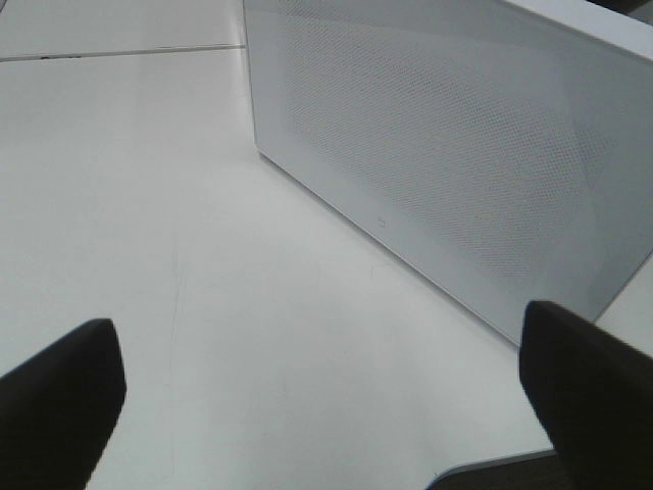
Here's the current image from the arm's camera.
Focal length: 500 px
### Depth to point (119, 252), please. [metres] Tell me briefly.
Somewhere near 0.465 metres.

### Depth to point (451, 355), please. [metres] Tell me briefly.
Somewhere near 0.406 metres.

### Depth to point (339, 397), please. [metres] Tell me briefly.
Somewhere near 0.381 metres.

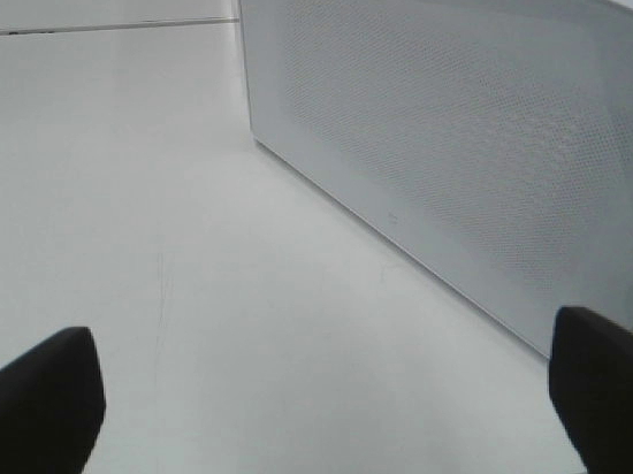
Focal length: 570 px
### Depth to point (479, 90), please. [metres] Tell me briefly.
Somewhere near 0.315 metres.

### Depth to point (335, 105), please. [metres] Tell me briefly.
Somewhere near 0.420 metres.

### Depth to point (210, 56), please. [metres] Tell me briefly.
Somewhere near 0.652 metres.

